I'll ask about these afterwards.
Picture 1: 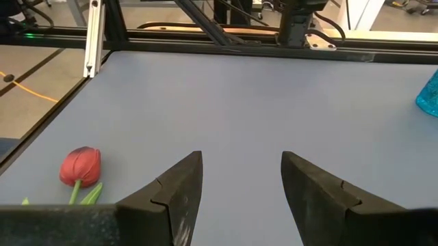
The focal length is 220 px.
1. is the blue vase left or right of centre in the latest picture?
Right.
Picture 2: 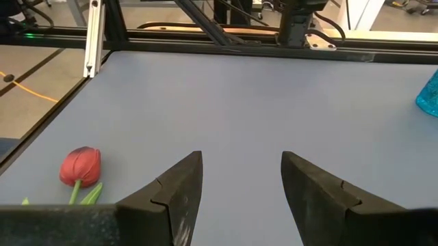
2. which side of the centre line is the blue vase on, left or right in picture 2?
Right.
